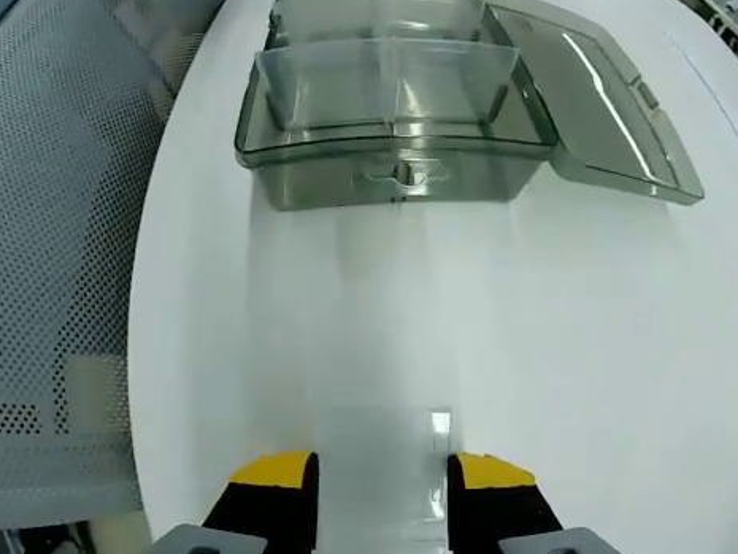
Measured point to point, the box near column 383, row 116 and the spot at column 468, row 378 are 5 inches apart.
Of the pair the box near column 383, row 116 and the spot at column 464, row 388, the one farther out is the box near column 383, row 116.
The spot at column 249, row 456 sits 5 inches from the camera.
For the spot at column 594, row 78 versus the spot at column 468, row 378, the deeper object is the spot at column 594, row 78.
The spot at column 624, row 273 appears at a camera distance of 5 inches.
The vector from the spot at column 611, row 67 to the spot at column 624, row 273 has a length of 6 inches.
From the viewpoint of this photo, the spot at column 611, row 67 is 6 inches away.
